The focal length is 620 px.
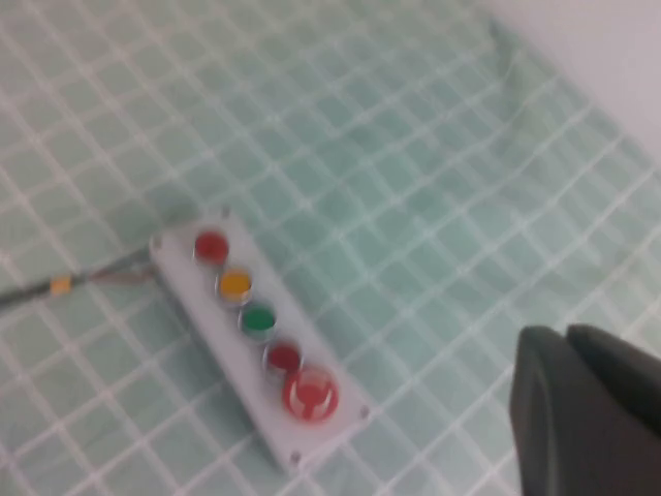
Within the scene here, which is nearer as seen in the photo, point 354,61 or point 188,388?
point 188,388

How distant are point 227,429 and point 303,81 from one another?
13.27 inches

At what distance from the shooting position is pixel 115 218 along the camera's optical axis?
0.52m

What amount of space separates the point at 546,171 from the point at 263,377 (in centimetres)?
34.0

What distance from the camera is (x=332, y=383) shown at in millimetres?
451

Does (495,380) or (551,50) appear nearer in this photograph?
(495,380)

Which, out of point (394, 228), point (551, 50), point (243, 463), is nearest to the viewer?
point (243, 463)

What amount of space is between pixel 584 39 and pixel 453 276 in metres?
0.30

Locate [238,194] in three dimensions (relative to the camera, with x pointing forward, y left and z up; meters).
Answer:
(0.542, 0.073, 0.053)

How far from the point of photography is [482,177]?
1.924 ft

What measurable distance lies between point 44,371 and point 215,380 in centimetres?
12.1

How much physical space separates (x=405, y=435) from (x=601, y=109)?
404mm

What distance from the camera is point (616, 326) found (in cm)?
53.4

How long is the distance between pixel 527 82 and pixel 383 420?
1.270ft

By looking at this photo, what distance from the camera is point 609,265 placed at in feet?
1.84

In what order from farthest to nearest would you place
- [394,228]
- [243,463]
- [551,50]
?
[551,50], [394,228], [243,463]

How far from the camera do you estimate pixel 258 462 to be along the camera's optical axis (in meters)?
0.45

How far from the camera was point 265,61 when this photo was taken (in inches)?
24.08

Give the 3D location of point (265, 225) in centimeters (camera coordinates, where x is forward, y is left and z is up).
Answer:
(53.2, 4.8, 2.5)

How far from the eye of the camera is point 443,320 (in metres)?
0.52

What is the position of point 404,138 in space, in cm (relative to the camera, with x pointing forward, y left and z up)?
(59.4, -7.8, 11.1)

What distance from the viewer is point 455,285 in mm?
531

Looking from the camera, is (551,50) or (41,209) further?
(551,50)
